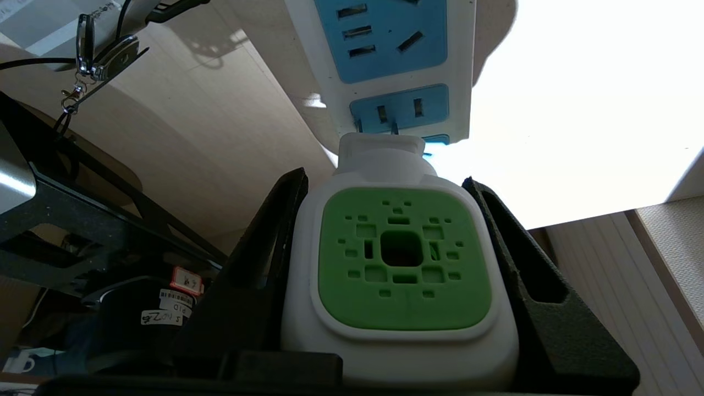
In this image, which is closer: the spot at pixel (274, 130) or the spot at pixel (62, 209)?
a) the spot at pixel (274, 130)
b) the spot at pixel (62, 209)

b)

In this image, which is closer: the spot at pixel (130, 98) or the spot at pixel (120, 352)?
a) the spot at pixel (120, 352)
b) the spot at pixel (130, 98)

a)

In this image, which is closer: the spot at pixel (55, 362) or the spot at pixel (300, 144)?
a) the spot at pixel (300, 144)
b) the spot at pixel (55, 362)

b)

Estimate how far from the lens the spot at pixel (136, 122) is.
a) 1141 mm
b) 11865 mm
c) 5435 mm
d) 2490 mm

a)

